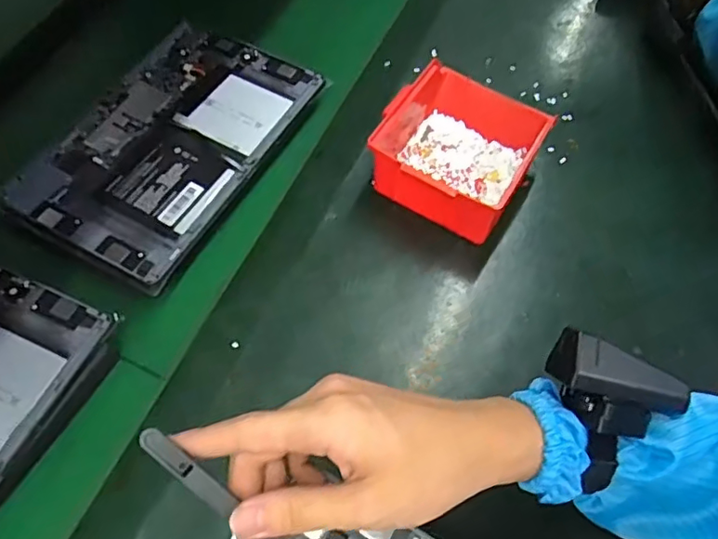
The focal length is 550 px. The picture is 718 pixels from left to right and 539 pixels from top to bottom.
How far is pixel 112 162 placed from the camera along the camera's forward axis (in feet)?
1.653

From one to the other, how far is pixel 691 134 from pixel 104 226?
1.797ft

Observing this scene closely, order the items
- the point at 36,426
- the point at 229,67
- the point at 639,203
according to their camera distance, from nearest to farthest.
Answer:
the point at 36,426 → the point at 639,203 → the point at 229,67

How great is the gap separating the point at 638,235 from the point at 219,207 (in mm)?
373

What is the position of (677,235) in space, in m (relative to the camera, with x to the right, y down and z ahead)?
(0.291, -0.031, 0.485)

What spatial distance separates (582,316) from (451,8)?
397 millimetres

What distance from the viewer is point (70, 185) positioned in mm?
492

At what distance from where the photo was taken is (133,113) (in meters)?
0.530

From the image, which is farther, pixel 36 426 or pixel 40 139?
pixel 40 139

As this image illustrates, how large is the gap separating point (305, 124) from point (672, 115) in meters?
0.372

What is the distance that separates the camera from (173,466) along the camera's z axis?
25.7 centimetres

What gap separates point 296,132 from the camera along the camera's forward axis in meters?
0.523

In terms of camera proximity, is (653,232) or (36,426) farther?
(653,232)

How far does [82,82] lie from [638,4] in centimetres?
59.7

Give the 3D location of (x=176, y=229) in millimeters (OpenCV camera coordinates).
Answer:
(-148, -33, 466)

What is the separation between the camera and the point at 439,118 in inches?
20.62

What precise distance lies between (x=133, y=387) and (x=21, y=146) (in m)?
0.276

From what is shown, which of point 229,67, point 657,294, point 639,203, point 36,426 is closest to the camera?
point 36,426

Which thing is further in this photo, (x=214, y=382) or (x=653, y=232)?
(x=653, y=232)

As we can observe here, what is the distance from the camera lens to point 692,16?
1.762ft

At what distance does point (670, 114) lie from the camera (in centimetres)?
54.7

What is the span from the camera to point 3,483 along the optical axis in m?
0.384

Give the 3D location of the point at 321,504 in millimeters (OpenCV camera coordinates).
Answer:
(-16, 103, 246)
